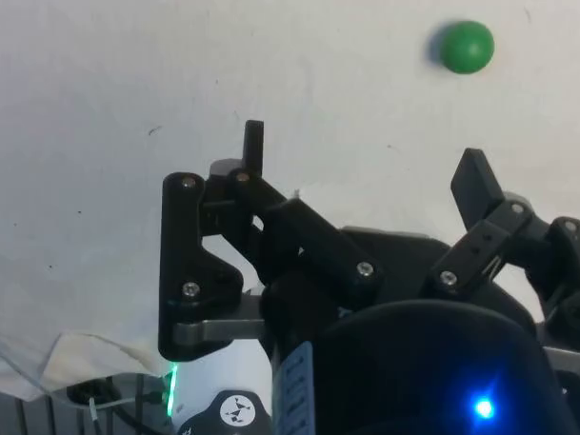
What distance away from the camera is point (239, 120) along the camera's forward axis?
547 mm

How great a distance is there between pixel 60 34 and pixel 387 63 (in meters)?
0.28

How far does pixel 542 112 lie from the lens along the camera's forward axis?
21.75 inches

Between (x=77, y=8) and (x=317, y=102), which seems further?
(x=317, y=102)

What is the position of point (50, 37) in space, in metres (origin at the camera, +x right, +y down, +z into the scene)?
(-0.202, -0.152, 0.497)

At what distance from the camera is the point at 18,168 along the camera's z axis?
57.1cm

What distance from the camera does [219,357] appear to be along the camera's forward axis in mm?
636

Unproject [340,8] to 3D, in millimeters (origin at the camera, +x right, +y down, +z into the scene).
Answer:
(42, -175, 490)

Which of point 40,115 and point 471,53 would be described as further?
point 40,115

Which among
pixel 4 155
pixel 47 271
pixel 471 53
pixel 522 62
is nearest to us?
pixel 471 53

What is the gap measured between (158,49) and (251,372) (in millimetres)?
345

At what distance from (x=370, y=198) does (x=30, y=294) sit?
404 millimetres

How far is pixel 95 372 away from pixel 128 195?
0.27 meters

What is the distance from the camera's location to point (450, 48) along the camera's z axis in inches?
18.87

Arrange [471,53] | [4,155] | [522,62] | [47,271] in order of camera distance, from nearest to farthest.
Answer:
[471,53]
[522,62]
[4,155]
[47,271]

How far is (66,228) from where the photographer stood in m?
0.62

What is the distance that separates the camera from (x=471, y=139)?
567mm

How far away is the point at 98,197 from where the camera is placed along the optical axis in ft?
1.95

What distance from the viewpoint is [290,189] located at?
595 millimetres

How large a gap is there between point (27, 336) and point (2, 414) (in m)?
0.18

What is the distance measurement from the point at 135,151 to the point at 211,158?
0.240 ft

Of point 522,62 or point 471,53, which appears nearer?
point 471,53

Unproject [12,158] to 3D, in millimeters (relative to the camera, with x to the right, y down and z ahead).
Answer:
(-267, -57, 565)
